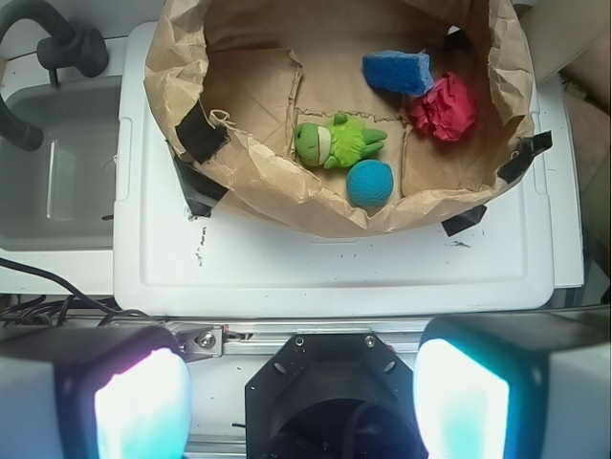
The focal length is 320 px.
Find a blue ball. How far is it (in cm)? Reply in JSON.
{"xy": [370, 176], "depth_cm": 26.6}
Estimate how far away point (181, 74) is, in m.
0.193
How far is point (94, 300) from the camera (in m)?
0.300
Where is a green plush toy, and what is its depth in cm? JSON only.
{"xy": [340, 143], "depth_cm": 26.8}
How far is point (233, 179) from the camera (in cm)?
18.4
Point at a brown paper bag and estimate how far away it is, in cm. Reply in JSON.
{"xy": [258, 67], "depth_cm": 30.2}
